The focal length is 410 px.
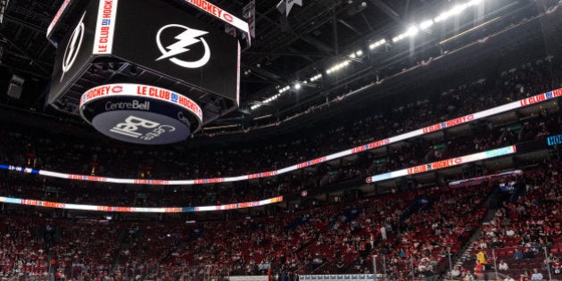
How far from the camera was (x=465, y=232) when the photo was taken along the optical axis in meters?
23.3

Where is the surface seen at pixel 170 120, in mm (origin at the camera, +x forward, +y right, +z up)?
(13430, -3576, 637)

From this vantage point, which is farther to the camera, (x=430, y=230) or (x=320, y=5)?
(x=430, y=230)

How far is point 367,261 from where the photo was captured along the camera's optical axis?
23219mm

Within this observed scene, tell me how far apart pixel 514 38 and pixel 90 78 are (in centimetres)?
2701

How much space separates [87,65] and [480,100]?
95.2 ft

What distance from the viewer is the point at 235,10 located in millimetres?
20359

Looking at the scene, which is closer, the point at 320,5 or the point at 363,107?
the point at 320,5

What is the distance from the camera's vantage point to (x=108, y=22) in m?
11.5

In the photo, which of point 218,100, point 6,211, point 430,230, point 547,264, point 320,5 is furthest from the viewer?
point 6,211

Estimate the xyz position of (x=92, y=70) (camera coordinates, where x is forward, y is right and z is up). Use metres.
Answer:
(12.13, -5.53, 2.07)

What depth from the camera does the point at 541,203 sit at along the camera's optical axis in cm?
2253

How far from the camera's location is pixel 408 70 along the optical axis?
3030 centimetres

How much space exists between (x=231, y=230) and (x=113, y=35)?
33.4 meters

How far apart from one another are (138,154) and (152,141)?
38.5 meters

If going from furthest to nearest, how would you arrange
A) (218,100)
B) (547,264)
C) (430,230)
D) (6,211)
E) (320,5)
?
(6,211) > (430,230) > (320,5) > (218,100) > (547,264)

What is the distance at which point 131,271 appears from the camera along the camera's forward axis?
2694 cm

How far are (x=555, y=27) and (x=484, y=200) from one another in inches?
942

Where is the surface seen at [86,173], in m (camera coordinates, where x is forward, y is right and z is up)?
(44.97, -21.09, -3.59)

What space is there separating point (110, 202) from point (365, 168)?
27569 millimetres

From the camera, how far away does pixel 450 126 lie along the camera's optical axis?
31312mm

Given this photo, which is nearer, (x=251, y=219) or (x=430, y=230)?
(x=430, y=230)

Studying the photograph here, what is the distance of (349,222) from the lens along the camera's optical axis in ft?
107
